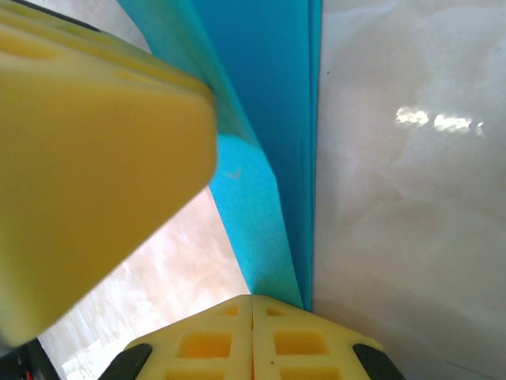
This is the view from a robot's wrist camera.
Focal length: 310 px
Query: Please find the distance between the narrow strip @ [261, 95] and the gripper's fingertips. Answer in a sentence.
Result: The distance from the fingertips to the narrow strip @ [261, 95] is 2.4in.
